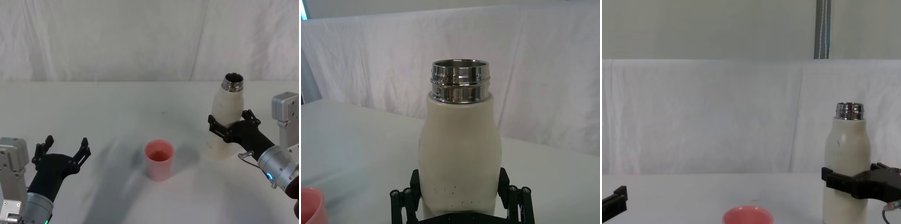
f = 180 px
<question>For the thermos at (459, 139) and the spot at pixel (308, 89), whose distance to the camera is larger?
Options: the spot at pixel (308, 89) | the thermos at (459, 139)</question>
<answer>the spot at pixel (308, 89)</answer>
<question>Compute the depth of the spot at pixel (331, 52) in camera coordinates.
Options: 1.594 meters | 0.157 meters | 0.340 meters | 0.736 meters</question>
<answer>0.736 meters</answer>
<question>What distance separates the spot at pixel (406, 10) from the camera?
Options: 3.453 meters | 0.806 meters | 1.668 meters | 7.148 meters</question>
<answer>0.806 meters</answer>
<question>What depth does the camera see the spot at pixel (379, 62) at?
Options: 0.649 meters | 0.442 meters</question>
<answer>0.649 meters</answer>
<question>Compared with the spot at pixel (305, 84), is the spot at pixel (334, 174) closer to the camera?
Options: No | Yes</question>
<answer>Yes</answer>
